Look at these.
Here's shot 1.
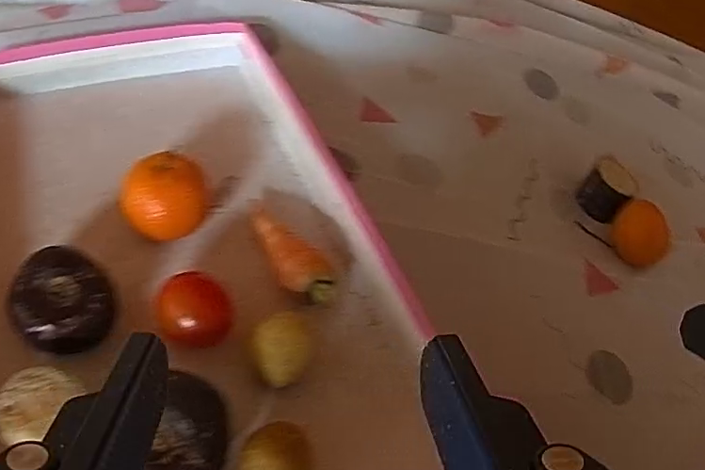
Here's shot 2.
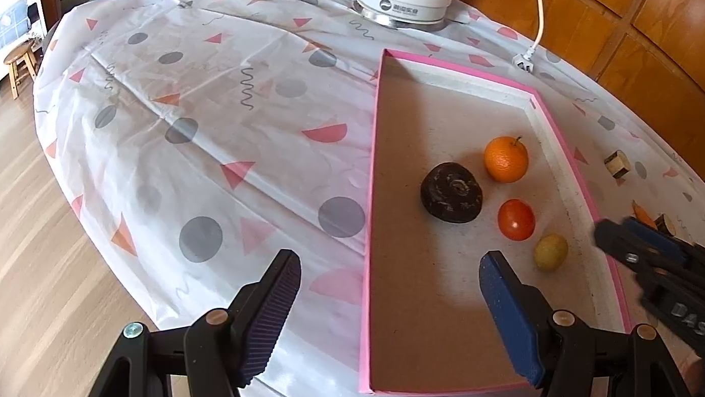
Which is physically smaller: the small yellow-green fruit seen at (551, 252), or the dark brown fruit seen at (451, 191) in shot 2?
The small yellow-green fruit.
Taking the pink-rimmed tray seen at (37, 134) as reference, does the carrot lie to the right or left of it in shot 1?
Right.
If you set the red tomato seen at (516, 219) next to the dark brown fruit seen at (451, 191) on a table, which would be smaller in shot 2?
The red tomato.
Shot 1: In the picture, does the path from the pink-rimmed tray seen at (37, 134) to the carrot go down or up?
Down.
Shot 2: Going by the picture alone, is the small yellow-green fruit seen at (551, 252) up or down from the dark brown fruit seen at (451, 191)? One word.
Down.
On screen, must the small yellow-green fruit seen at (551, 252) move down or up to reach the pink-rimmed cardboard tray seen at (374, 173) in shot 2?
Up.
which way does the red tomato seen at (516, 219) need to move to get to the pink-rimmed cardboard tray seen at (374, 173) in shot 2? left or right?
Left.
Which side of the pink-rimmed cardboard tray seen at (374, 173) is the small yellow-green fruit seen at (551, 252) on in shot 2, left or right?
Right.
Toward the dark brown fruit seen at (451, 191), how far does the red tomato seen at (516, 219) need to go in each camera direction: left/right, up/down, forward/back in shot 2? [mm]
48mm to the left, 20mm up and 0mm forward.
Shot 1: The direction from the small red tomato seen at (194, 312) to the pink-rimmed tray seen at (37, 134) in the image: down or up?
Up.
